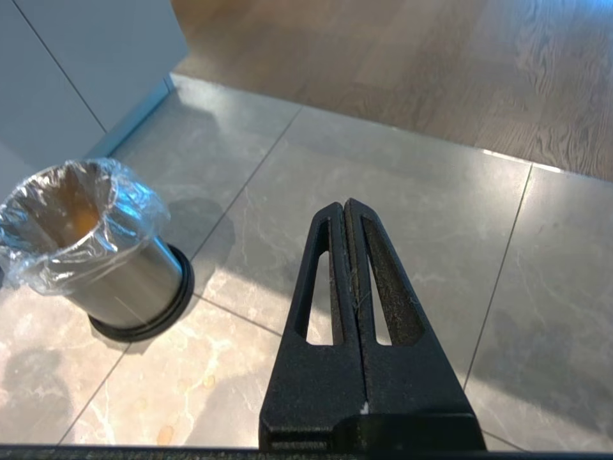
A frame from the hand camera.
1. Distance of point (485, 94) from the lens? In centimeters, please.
105.5 cm
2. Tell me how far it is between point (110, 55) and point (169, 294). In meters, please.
0.573 m
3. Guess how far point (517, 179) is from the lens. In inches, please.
35.0 in
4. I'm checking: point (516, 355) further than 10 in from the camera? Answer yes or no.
Yes
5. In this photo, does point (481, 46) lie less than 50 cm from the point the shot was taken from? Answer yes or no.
No
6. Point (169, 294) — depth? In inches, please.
31.4 in
